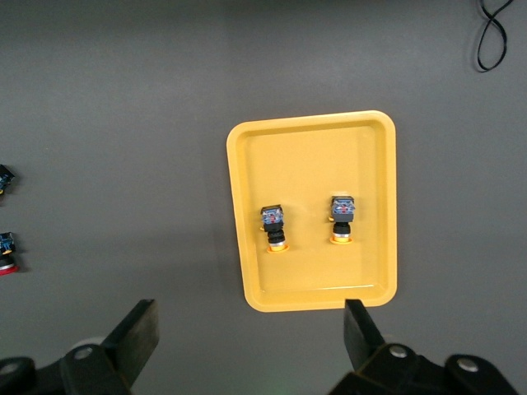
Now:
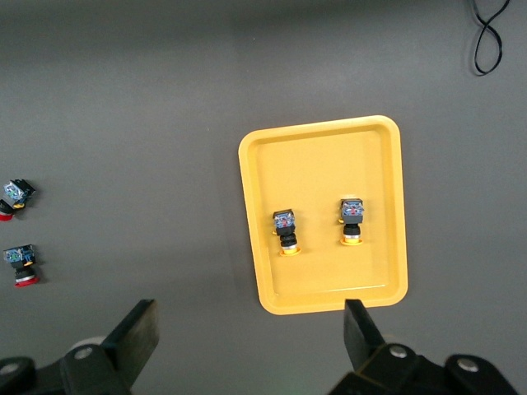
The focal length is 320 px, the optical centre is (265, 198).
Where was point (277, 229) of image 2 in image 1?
[265, 225]
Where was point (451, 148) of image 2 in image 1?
[448, 147]
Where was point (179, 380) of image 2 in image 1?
[161, 374]
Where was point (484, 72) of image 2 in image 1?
[487, 69]
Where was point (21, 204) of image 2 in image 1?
[1, 190]
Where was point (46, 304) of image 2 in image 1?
[26, 294]
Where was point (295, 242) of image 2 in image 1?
[283, 239]
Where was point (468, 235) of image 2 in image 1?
[461, 237]
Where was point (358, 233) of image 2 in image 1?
[348, 232]
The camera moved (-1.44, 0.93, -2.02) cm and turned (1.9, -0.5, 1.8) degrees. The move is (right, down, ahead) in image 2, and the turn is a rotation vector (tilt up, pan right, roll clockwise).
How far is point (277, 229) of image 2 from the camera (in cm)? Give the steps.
Match in image 1: (265, 225)
Lens distortion: small
With the camera's turn undone = (265, 225) rotated by (-1.9, 0.5, -1.8) degrees = (269, 236)
Shift in x = 269 - 277 = -8 px, too small to triangulate
Estimated depth ≈ 54.4 cm
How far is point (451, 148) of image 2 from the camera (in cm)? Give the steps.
Match in image 1: (448, 147)
Lens distortion: small
With the camera's turn undone = (448, 147) rotated by (-1.9, 0.5, -1.8) degrees = (449, 152)
Shift in y = 152 - 148 = 4 px, too small to triangulate
Estimated depth ≈ 53.5 cm
